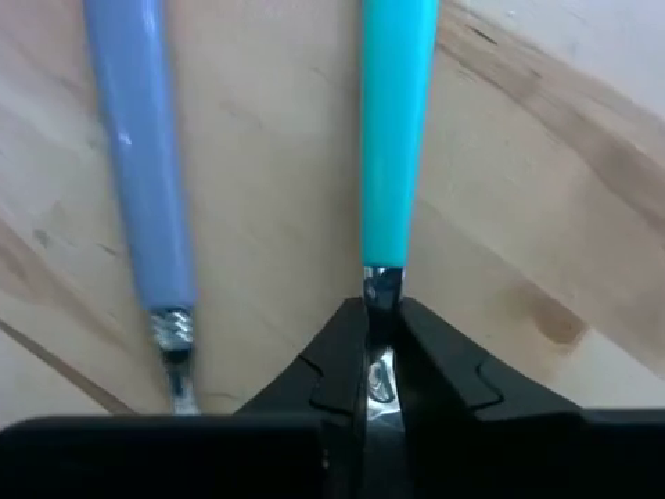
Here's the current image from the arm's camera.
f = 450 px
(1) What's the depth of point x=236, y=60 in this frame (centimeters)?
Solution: 11.9 centimeters
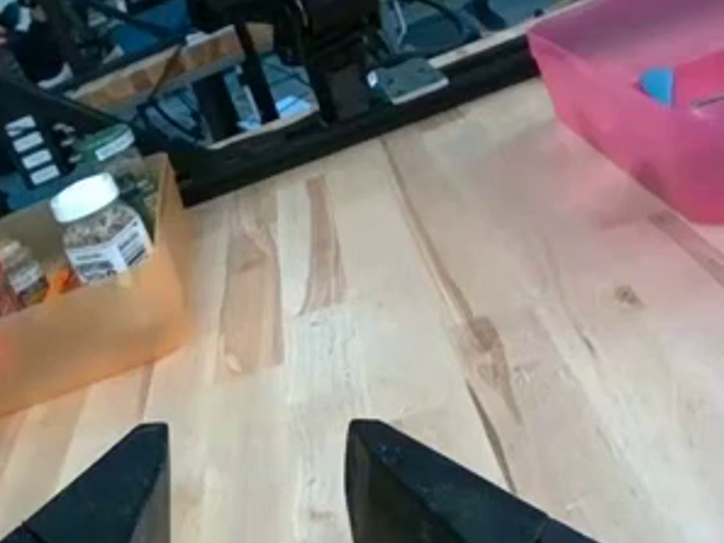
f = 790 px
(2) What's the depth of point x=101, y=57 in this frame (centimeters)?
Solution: 201.4 centimeters
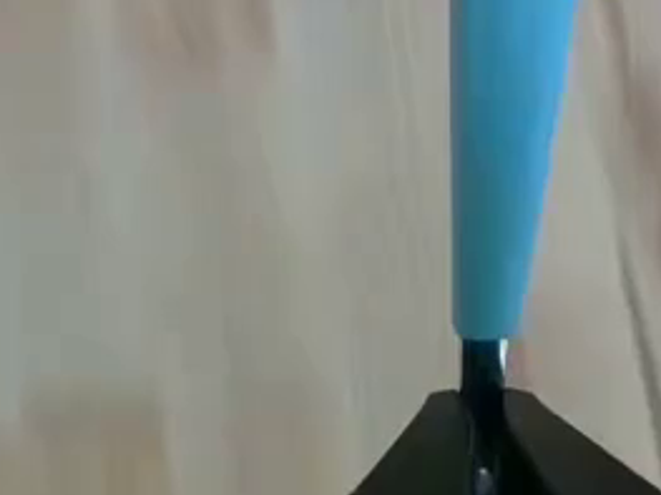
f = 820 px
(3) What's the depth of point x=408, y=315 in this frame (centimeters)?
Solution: 23.7 centimeters
